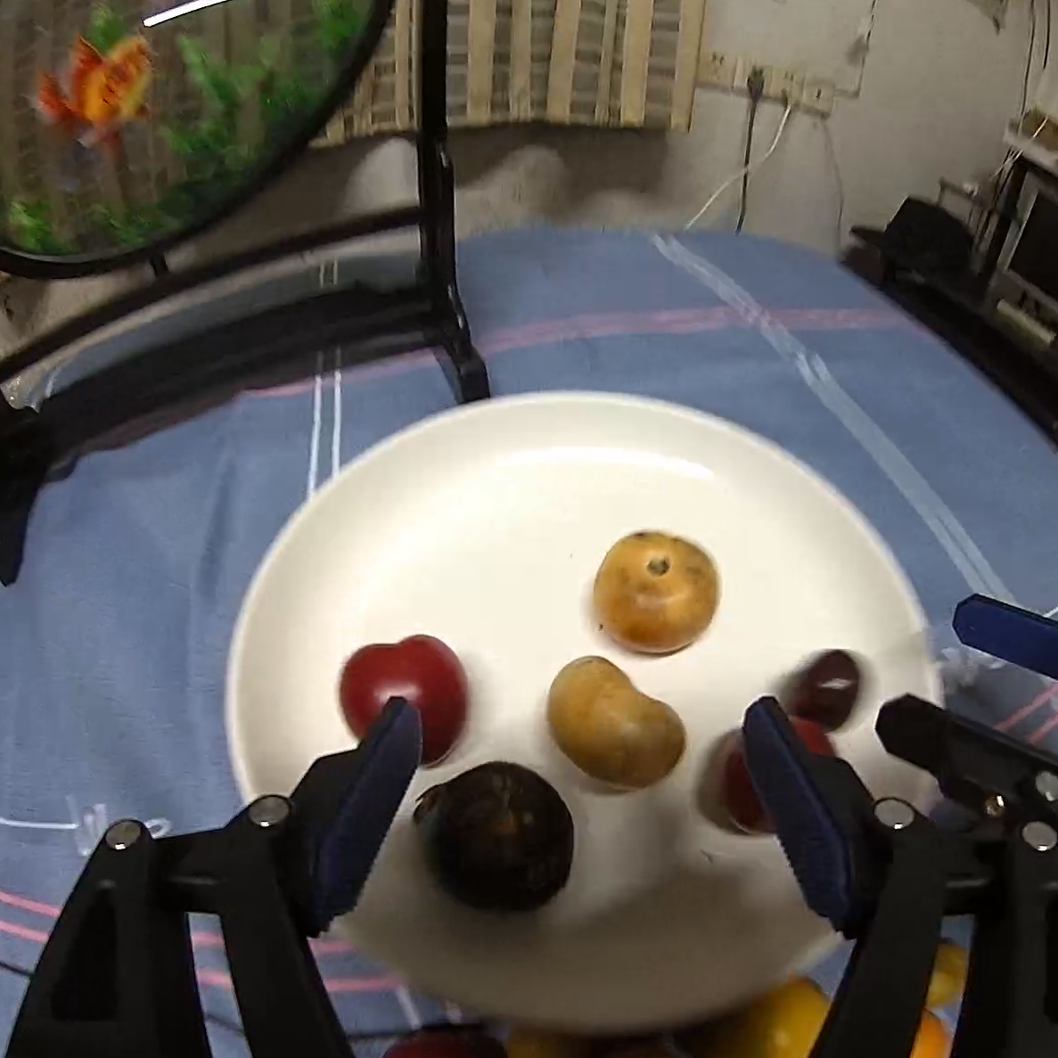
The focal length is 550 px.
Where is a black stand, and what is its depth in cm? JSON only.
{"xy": [190, 365], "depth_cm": 26.5}
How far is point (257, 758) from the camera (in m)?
0.142
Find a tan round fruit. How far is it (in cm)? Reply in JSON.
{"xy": [656, 586], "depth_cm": 18.8}
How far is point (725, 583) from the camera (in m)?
0.229
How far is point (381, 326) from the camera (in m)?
0.308
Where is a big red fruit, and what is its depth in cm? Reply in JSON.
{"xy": [423, 671], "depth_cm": 15.5}
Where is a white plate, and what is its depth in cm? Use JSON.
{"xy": [472, 530], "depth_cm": 23.5}
